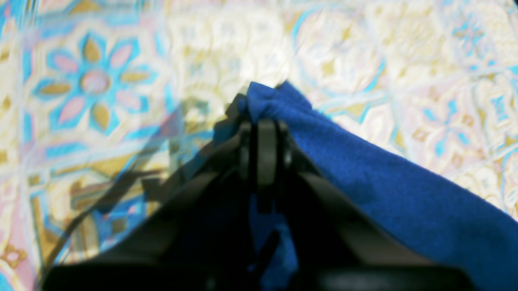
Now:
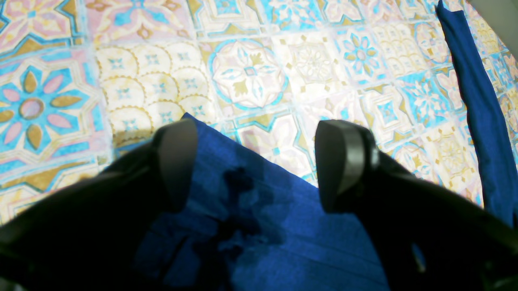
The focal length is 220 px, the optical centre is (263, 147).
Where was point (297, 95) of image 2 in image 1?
[395, 80]
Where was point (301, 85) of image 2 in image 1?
[401, 67]
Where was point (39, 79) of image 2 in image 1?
[103, 49]
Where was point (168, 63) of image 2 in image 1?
[245, 34]
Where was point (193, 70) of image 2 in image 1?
[274, 44]
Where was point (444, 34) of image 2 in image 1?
out of view
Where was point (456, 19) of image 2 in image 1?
out of view
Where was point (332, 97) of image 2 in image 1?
[439, 84]
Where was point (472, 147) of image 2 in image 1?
out of view
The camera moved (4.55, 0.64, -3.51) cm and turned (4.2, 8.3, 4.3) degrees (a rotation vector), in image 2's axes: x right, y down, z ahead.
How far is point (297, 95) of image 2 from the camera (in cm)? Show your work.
In image 1: (395, 80)
Lens distortion: small
Without the rotation = (395, 80) rotated by (-4.2, -8.3, -4.3) degrees = (349, 94)
Parallax in x = 349 - 297 = 52 px
Pixels from centre = 349 - 263 = 86 px
Depth = (focal length × move right - pixels from centre × move ahead) / parallax = (220 × 4.55 - 86 × (-3.51)) / 52 = (1001 - (-301.86)) / 52 = 1302.86 / 52 = 25.1 cm
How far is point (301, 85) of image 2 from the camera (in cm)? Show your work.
In image 1: (401, 67)
Lens distortion: small
Without the rotation = (401, 67) rotated by (-4.2, -8.3, -4.3) degrees = (352, 82)
Parallax in x = 352 - 301 = 51 px
Pixels from centre = 352 - 263 = 89 px
Depth = (focal length × move right - pixels from centre × move ahead) / parallax = (220 × 4.55 - 89 × (-3.51)) / 51 = (1001 - (-312.39)) / 51 = 1313.39 / 51 = 25.8 cm
